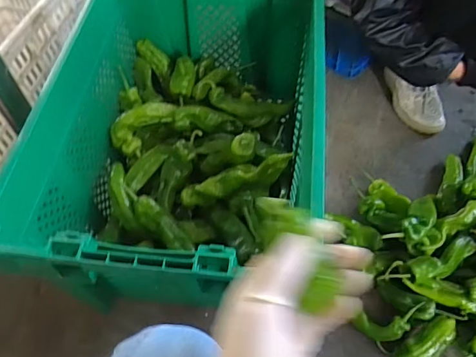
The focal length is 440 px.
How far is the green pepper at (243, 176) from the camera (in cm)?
69.7
